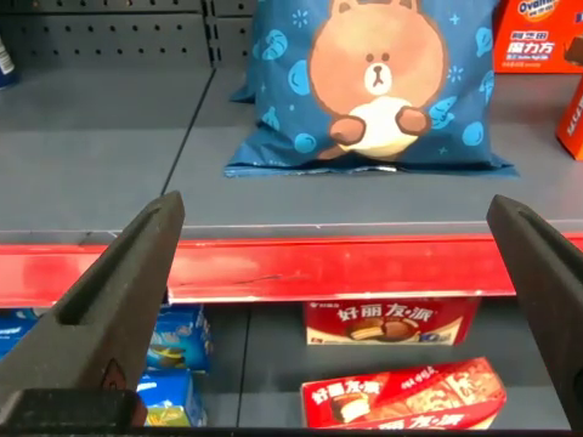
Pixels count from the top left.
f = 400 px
> Can you tell how far the point at <448, 103> is from the camera? Tell me briefly.
Depth: 25.0 cm.
> Quick sanity check: the point at <566, 256> more than 5 cm out from the camera?
yes
> Estimate depth: the point at <109, 49>. Tell me briefly.
That's 48.1 cm.
